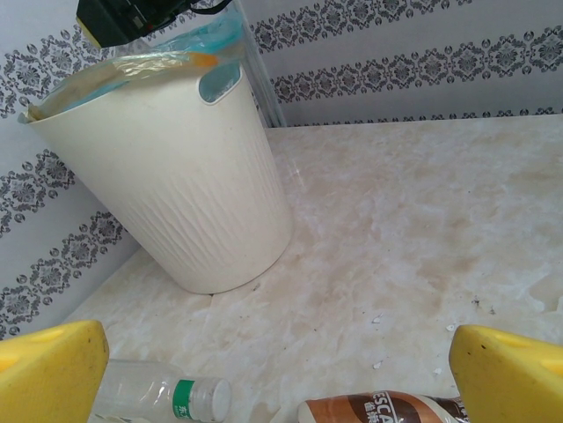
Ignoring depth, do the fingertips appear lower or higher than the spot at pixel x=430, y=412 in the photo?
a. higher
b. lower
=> a.
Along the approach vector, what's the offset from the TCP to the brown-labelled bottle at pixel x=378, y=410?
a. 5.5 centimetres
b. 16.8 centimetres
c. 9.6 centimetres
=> c.
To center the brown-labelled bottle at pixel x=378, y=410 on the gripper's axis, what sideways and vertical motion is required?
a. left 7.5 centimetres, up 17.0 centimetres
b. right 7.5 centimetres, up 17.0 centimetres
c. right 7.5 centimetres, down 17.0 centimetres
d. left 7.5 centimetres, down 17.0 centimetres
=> c.
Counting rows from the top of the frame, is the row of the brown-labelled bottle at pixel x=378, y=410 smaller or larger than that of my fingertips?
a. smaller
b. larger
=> b.
